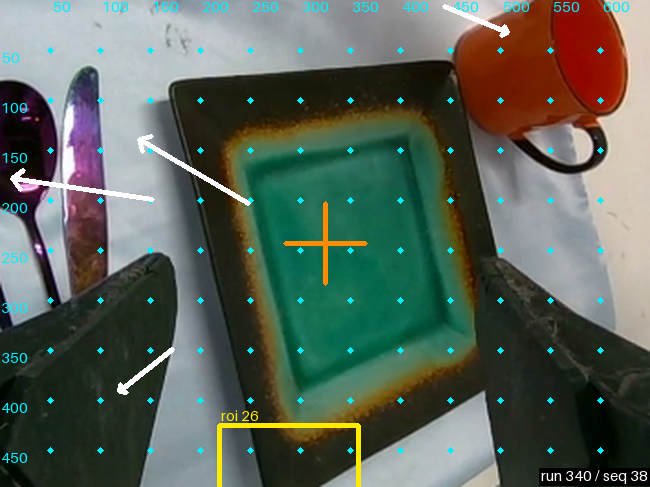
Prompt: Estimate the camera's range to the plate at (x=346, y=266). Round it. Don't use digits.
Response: Forty-one centimetres.

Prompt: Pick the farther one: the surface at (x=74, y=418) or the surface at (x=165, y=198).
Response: The surface at (x=165, y=198).

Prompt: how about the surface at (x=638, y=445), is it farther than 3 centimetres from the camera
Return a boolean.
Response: True

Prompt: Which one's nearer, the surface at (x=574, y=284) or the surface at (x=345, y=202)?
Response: The surface at (x=345, y=202).

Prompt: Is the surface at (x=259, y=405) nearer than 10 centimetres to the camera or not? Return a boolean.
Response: False

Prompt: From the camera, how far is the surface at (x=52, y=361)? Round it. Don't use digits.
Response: Nine centimetres.

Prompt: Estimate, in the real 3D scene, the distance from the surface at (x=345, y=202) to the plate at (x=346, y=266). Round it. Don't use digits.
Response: Four centimetres.

